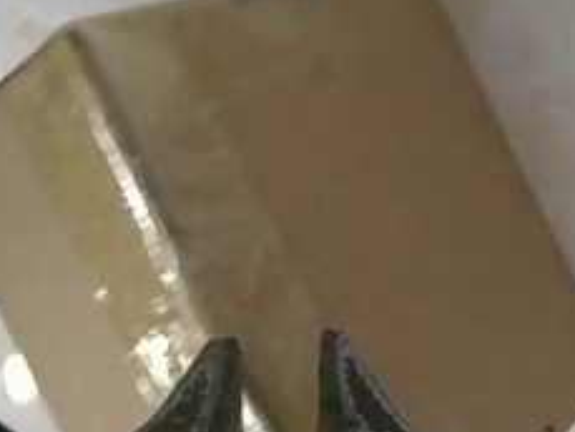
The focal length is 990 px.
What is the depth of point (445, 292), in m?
0.19
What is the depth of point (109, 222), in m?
0.16
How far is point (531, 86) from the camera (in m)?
0.22
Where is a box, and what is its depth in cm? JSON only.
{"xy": [267, 164], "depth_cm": 16.9}
